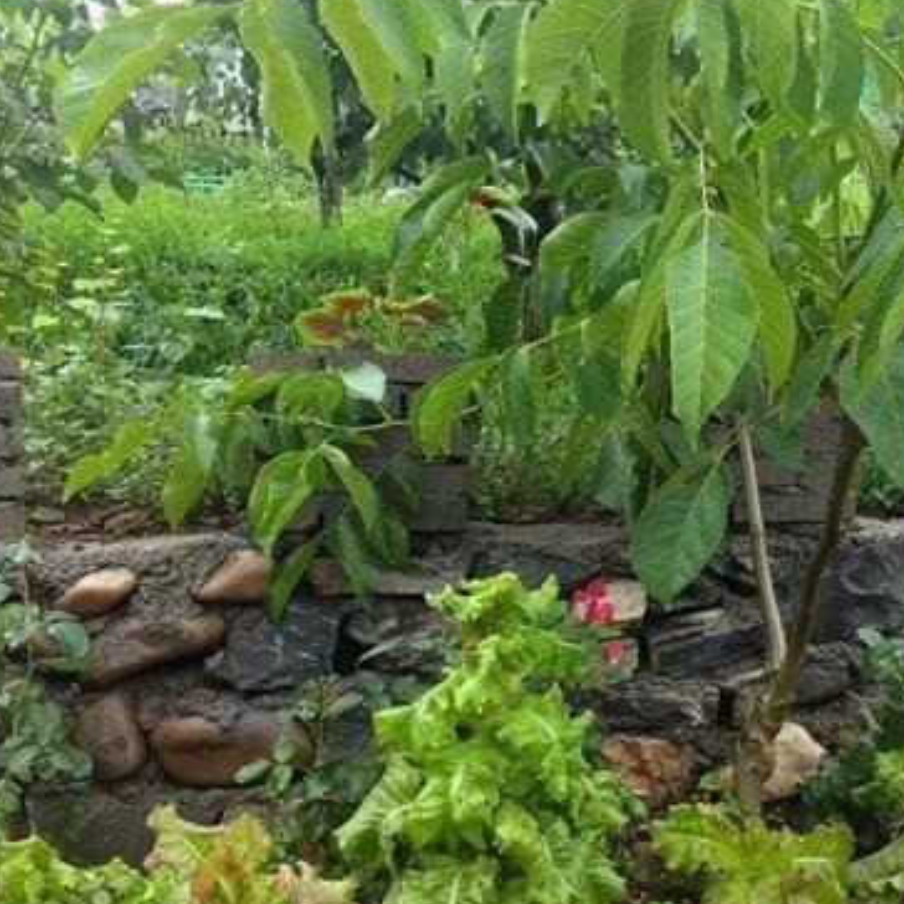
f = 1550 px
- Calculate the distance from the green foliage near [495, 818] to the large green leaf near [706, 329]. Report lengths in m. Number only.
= 0.73
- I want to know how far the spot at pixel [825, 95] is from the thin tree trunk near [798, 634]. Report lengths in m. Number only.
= 0.73
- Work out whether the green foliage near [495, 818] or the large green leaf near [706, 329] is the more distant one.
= green foliage
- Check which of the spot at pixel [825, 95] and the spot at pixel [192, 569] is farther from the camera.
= spot at pixel [192, 569]
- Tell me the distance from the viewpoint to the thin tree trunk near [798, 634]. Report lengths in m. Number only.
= 1.93
